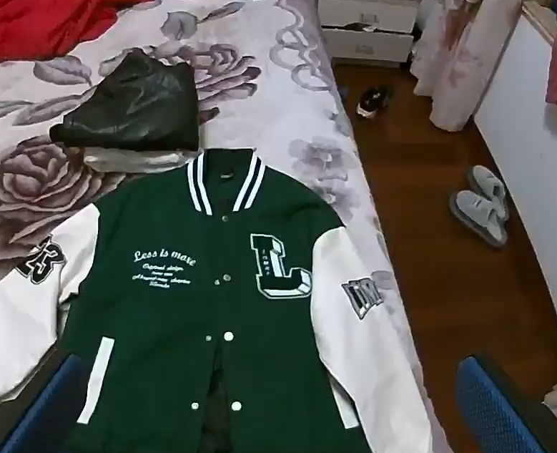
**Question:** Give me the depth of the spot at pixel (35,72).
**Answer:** 1.102m

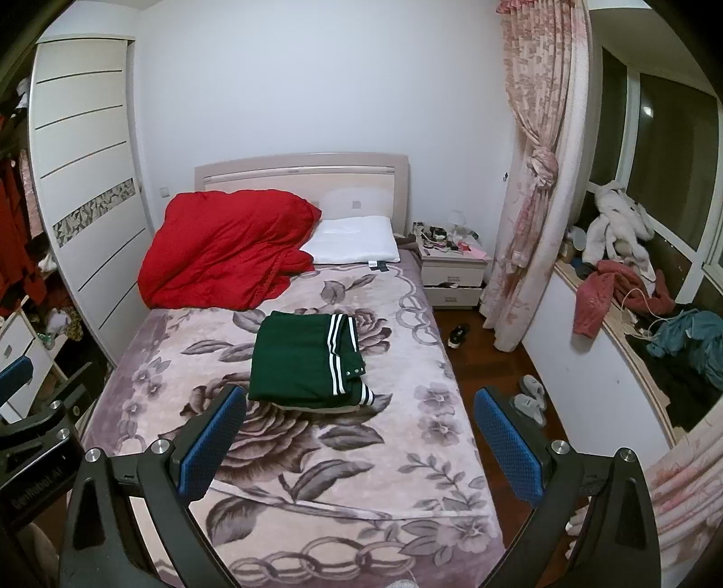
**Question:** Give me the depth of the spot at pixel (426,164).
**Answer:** 1.694m

